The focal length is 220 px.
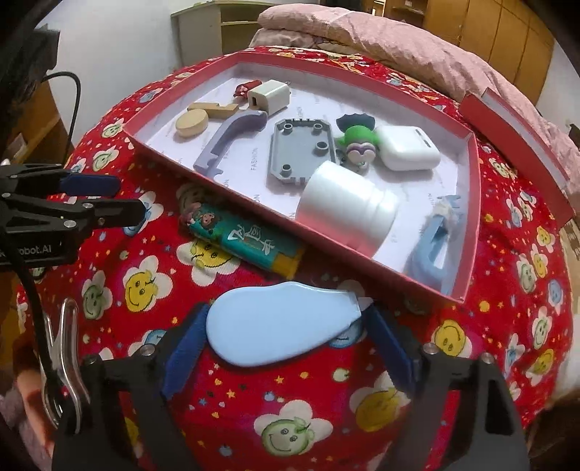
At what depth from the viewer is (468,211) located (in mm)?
116

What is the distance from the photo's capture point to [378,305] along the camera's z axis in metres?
0.101

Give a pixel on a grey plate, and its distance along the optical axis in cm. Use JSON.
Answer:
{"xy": [301, 152], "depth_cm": 15.1}

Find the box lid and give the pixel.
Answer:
(522,145)

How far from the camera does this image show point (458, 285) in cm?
9.3

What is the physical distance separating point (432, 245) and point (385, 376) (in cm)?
8.2

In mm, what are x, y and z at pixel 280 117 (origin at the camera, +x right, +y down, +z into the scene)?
(-9, -110, 174)

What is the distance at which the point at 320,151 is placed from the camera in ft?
0.484

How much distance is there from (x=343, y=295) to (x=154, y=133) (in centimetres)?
22.0

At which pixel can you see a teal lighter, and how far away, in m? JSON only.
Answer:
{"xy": [246, 240], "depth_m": 0.119}

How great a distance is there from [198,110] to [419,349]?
0.761 feet

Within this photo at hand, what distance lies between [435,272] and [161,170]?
20.2 centimetres

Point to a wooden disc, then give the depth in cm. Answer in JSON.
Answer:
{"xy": [191, 123], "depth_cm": 15.8}

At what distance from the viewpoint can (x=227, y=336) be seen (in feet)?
0.317

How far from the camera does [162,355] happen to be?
0.066 m

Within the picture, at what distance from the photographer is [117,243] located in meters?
0.130

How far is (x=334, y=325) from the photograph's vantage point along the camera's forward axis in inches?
3.94

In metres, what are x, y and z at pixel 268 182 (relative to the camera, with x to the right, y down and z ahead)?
(-0.015, -0.041, 0.145)

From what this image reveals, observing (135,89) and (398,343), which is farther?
(135,89)

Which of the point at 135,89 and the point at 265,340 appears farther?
the point at 135,89

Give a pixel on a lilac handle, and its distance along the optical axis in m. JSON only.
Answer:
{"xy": [226, 139], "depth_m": 0.152}

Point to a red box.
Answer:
(232,188)

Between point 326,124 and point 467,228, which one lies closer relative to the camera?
point 467,228
